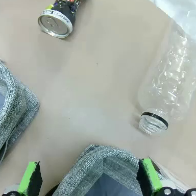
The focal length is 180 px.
the spot at pixel [92, 21] depth (from camera): 310 mm
distance camera to the spot at pixel [92, 69]: 289 mm
camera range to the spot at pixel [54, 143]: 252 mm
